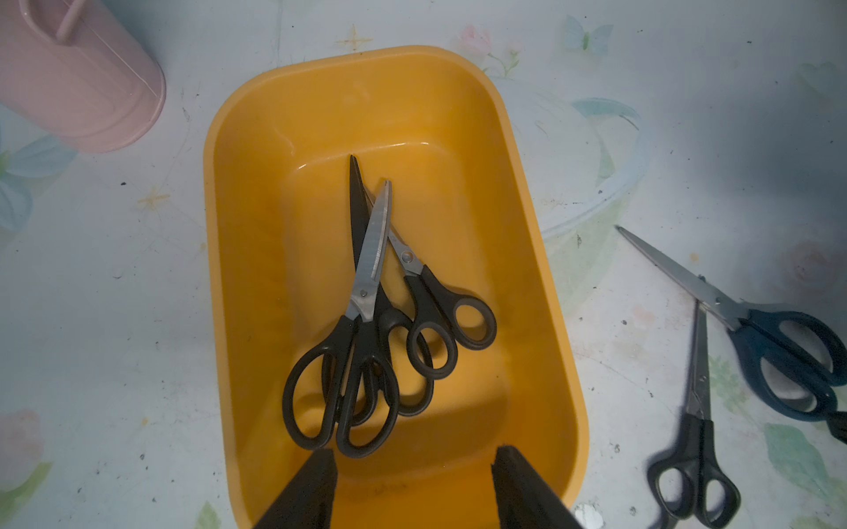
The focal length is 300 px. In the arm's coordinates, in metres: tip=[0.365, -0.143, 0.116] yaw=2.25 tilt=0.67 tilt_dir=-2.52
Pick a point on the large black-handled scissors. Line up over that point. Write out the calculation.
Large black-handled scissors: pixel (760, 340)
Going straight down, the gripper lands at: (410, 392)
Error right in the image ≈ 0.241 m
Error up in the image ≈ 0.030 m
Image right, in the arm's axes = (cos(yaw), sin(yaw)) = (cos(2.25), sin(2.25)) = (-0.628, 0.778)
Image up, in the arm's axes = (-sin(yaw), cos(yaw)) = (-0.778, -0.628)
Move = error right · image right + error up · image up = 0.241 · (-0.628, 0.778) + 0.030 · (-0.778, -0.628) = (-0.175, 0.169) m
Goal = tip + move = (0.365, -0.143) + (-0.175, 0.169) = (0.190, 0.026) m
Distance to move = √((-0.175)² + 0.169²) = 0.243 m
Lined up before the move (within 0.02 m)? 0.243 ≥ 0.02, so no
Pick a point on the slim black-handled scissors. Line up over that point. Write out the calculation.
Slim black-handled scissors: pixel (692, 458)
Going straight down, the gripper lands at: (410, 392)
Error right in the image ≈ 0.184 m
Error up in the image ≈ -0.041 m
Image right, in the arm's axes = (cos(yaw), sin(yaw)) = (cos(2.25), sin(2.25)) = (-0.628, 0.778)
Image up, in the arm's axes = (-sin(yaw), cos(yaw)) = (-0.778, -0.628)
Move = error right · image right + error up · image up = 0.184 · (-0.628, 0.778) + (-0.041) · (-0.778, -0.628) = (-0.084, 0.169) m
Goal = tip + move = (0.365, -0.143) + (-0.084, 0.169) = (0.281, 0.026) m
Distance to move = √((-0.084)² + 0.169²) = 0.189 m
Lined up before the move (within 0.02 m)? 0.189 ≥ 0.02, so no
